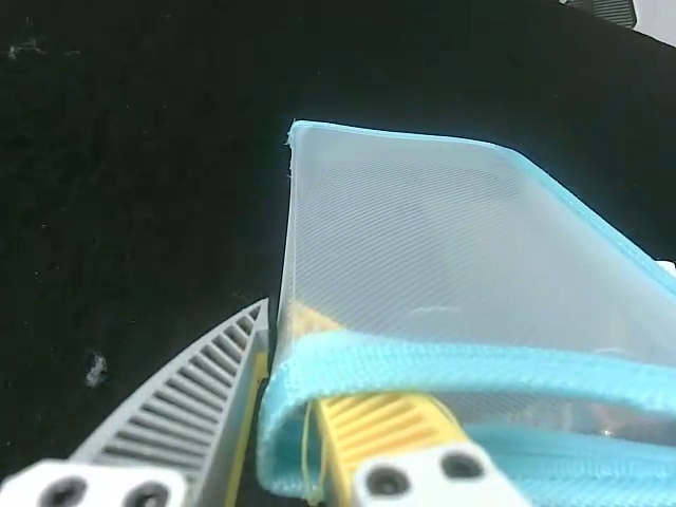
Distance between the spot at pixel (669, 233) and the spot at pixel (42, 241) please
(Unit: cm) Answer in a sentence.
The distance separating the spot at pixel (669, 233) and the spot at pixel (42, 241) is roughly 39.8 centimeters.
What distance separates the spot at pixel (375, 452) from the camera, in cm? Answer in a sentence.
Looking through the camera, the spot at pixel (375, 452) is about 8.5 centimeters away.
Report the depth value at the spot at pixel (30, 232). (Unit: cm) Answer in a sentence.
In camera coordinates, the spot at pixel (30, 232) has a depth of 23.1 centimeters.
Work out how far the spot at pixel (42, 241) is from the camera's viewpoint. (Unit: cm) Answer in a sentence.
The photo places the spot at pixel (42, 241) at a depth of 23.1 centimeters.
